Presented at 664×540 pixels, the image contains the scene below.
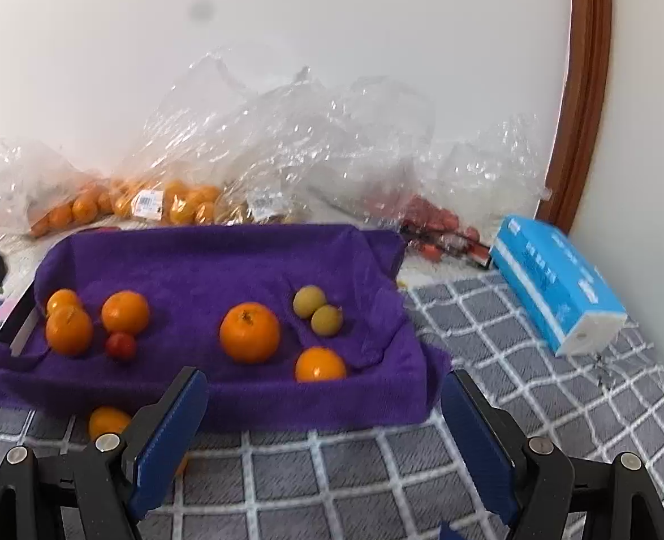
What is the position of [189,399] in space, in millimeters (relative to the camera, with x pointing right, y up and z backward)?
(-41, -38, -91)

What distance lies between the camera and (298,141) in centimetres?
37.6

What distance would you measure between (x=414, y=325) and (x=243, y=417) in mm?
164

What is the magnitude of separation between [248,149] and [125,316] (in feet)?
0.865

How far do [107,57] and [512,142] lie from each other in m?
0.601

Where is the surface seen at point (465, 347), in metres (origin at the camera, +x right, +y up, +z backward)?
(0.113, -0.065, -0.276)

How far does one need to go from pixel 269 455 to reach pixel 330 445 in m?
0.038

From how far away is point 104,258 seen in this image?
0.314 metres

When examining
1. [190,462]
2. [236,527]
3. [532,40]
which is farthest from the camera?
[532,40]

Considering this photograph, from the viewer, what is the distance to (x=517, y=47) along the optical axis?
0.413 meters

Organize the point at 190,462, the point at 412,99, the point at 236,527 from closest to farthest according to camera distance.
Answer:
the point at 236,527 < the point at 190,462 < the point at 412,99

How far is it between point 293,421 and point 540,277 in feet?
0.839

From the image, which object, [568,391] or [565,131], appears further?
[565,131]

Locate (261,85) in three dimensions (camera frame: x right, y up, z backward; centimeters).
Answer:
(-9.7, 25.8, -43.0)

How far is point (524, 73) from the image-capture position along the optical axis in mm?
436

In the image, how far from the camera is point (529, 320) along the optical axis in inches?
11.34

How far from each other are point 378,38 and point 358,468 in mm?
501

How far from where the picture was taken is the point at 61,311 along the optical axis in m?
0.211

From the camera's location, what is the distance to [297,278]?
0.332 metres

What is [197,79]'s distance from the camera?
34.9 centimetres

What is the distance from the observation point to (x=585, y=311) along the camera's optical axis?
23.1 cm

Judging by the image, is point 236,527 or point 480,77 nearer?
point 236,527

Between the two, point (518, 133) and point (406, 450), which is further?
point (518, 133)
